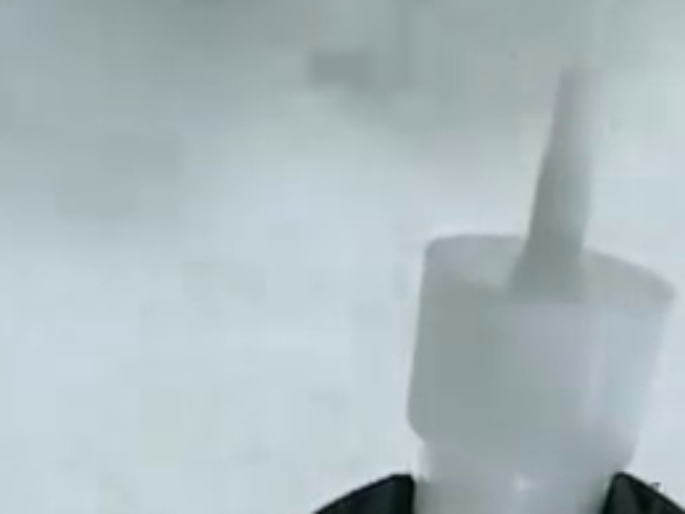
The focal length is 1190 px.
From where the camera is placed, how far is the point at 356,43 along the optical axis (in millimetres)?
153

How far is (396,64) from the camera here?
0.155m

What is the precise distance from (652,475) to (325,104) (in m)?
0.090

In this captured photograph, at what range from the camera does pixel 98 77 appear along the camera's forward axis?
14.7 centimetres

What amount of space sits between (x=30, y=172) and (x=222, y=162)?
2.2 centimetres

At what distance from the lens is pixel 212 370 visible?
16.7 cm

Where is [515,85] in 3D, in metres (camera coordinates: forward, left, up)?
(0.161, -0.023, 0.023)

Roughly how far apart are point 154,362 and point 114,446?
1.4cm

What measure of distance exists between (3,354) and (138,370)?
0.055 ft

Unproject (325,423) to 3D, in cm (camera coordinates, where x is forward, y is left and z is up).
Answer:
(17.6, 0.3, -2.4)

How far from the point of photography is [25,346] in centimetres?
15.8

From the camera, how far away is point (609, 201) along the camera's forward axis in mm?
173

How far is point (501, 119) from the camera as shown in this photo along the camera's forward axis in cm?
16.3

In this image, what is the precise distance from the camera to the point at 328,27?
15.1 cm

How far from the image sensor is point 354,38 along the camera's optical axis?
152 mm

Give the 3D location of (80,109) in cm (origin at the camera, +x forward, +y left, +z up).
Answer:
(14.8, 3.0, 1.7)

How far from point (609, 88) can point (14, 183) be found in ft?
0.256

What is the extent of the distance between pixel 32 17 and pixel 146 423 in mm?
56
